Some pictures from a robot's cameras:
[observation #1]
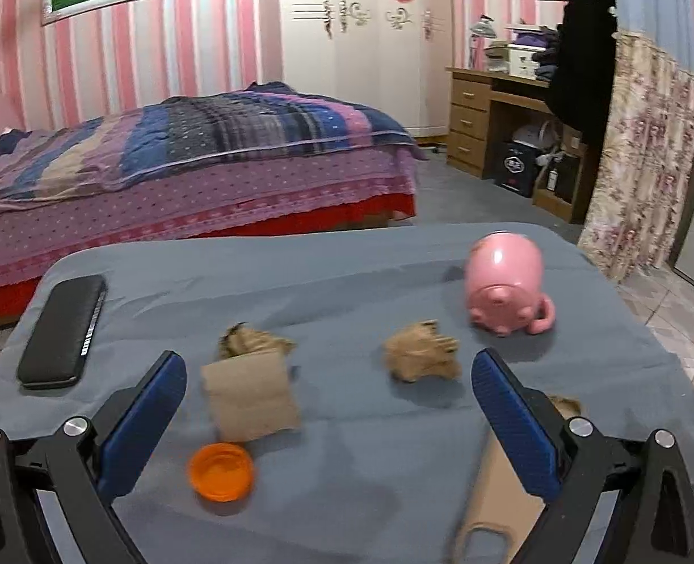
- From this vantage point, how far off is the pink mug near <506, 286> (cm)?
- 27.2 centimetres.
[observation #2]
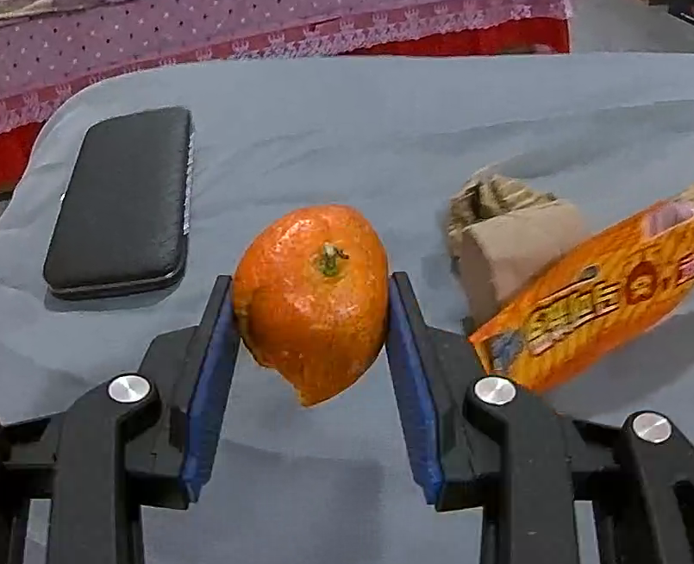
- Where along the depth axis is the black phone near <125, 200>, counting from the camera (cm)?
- 28.8 centimetres.
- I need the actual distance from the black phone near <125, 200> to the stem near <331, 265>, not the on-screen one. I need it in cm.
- 22.3 centimetres.
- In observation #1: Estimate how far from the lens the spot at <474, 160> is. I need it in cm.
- 222.9 centimetres.
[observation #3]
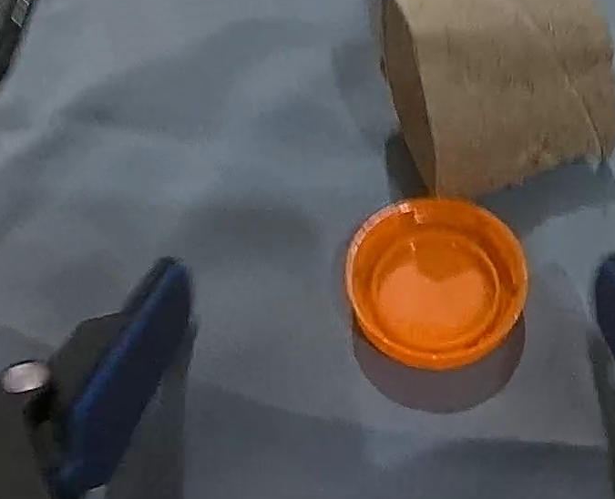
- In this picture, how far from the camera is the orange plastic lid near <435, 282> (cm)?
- 13.0 centimetres.
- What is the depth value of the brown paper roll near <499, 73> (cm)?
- 11.7 centimetres.
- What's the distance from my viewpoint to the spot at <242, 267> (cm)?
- 13.8 centimetres.
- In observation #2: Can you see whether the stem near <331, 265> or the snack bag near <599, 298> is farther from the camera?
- The snack bag.
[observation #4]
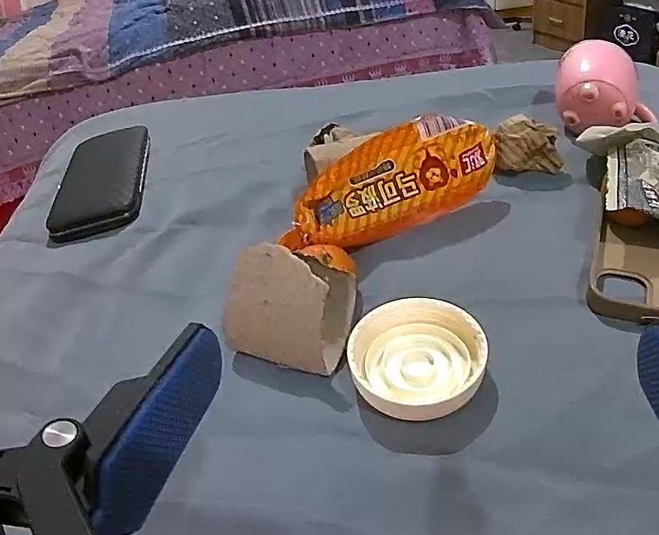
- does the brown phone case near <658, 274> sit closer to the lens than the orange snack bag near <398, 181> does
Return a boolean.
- True
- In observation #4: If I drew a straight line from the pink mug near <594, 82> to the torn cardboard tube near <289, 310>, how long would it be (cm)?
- 30.9 centimetres.
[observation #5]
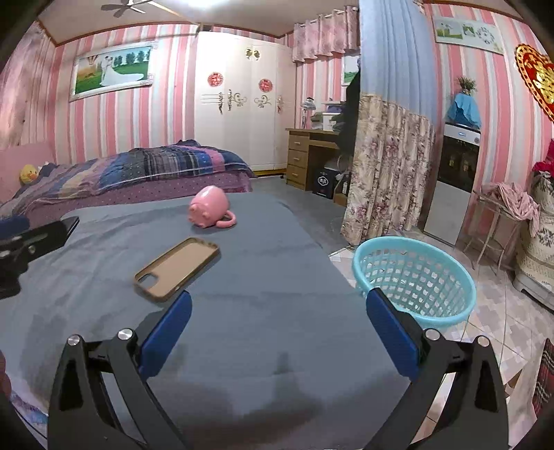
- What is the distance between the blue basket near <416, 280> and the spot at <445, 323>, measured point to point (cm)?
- 23.3 centimetres.
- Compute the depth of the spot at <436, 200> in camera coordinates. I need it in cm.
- 146.4 centimetres.
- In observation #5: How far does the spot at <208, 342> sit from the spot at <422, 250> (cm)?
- 44.9 centimetres.
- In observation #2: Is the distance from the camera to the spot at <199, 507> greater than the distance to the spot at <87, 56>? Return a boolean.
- False
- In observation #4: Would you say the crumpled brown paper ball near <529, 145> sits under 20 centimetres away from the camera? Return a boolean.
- False
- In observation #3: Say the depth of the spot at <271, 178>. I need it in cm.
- 15.0 centimetres.
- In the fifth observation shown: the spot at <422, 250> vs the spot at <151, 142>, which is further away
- The spot at <151, 142>.
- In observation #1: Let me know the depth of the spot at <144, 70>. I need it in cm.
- 208.0 centimetres.
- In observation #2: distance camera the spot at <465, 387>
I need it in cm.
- 8.6 centimetres.
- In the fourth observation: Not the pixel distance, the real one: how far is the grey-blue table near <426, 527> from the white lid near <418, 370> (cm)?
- 7.5 centimetres.
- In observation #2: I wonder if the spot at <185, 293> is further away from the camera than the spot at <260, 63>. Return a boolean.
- False
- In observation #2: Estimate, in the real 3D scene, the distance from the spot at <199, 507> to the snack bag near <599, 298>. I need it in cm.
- 18.3 centimetres.
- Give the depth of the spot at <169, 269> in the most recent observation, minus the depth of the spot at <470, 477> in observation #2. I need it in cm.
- 22.8 centimetres.
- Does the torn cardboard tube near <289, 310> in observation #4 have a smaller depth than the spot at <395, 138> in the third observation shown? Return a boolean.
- False
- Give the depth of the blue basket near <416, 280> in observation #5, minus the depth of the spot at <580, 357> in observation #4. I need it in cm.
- 18.9 centimetres.
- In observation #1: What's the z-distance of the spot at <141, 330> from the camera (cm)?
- 29.0 centimetres.
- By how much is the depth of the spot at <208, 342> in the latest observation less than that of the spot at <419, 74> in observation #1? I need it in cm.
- 234.9 centimetres.
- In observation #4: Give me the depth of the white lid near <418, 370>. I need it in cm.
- 22.6 centimetres.
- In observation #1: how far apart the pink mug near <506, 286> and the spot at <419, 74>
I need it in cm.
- 290.6 centimetres.
